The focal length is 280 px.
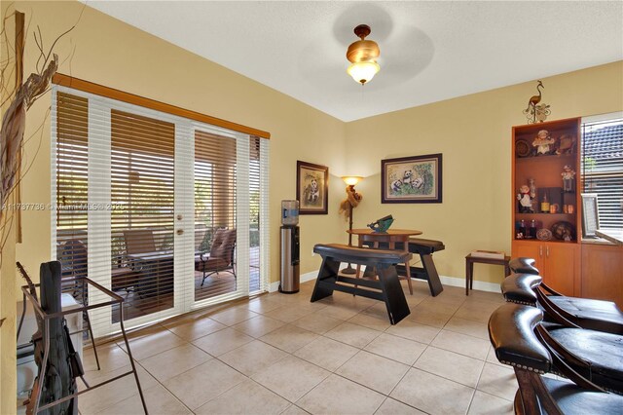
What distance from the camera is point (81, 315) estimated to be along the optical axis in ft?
6.56

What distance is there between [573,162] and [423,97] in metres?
2.09

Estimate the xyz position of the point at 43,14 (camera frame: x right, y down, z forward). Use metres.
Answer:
(-2.13, -1.54, 2.24)

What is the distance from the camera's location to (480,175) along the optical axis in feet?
13.7

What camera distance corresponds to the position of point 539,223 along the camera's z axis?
370 cm

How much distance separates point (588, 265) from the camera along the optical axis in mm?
3145

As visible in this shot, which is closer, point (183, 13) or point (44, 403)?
point (44, 403)

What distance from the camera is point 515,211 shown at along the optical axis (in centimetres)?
374

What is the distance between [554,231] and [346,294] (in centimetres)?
276

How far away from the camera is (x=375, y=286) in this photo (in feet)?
10.5

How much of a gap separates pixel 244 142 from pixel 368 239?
2.25 metres

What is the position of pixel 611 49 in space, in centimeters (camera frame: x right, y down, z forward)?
(326, -172, 306)

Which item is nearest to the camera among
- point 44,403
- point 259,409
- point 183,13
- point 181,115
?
point 44,403

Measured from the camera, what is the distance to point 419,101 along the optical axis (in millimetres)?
4570

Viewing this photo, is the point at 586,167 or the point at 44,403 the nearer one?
the point at 44,403

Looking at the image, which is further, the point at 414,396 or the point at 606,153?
the point at 606,153

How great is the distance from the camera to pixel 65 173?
7.86 feet

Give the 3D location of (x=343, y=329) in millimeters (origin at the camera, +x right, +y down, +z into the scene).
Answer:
(319, 1234, 2846)

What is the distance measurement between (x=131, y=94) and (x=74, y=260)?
1.60 m

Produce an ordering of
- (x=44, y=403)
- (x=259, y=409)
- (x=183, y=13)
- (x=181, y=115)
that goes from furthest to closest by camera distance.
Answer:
(x=181, y=115) > (x=183, y=13) > (x=259, y=409) > (x=44, y=403)

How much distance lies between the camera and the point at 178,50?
3092 millimetres

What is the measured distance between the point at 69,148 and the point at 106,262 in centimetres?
105

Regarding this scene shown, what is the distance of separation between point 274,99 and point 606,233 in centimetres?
448
